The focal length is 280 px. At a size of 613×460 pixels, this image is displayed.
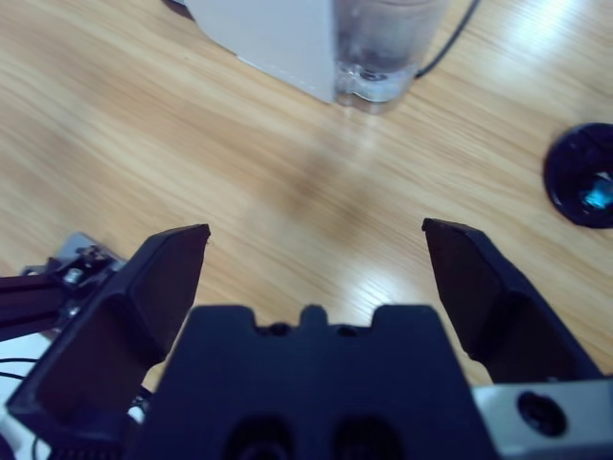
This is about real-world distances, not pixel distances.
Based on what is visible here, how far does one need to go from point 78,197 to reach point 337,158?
0.313 metres

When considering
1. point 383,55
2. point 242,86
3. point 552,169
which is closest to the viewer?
point 383,55

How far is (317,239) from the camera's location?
31.1 cm

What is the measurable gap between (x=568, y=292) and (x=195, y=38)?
0.498 meters

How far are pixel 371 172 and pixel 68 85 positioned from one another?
0.392 m

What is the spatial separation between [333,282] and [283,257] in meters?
0.062

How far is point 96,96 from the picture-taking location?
1.127 feet

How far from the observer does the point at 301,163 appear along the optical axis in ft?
1.038

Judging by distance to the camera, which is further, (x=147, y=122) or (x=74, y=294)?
(x=147, y=122)

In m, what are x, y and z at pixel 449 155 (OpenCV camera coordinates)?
(0.144, -0.092, 0.302)

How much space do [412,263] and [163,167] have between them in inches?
11.87

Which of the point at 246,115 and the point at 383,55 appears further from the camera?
the point at 246,115

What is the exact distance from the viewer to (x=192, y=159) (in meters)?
0.328

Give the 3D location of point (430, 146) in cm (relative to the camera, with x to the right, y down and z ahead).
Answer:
(12.4, -10.3, 30.4)

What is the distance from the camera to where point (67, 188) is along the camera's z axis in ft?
1.118

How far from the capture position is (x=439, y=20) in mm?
202

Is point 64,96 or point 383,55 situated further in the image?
point 64,96

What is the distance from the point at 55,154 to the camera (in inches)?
13.57

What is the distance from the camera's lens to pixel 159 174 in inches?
13.02

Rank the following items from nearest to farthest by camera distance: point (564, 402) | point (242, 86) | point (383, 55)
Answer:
point (564, 402) < point (383, 55) < point (242, 86)

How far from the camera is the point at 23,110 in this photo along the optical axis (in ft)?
1.158

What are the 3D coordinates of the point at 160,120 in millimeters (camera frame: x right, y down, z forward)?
(-181, -144, 334)
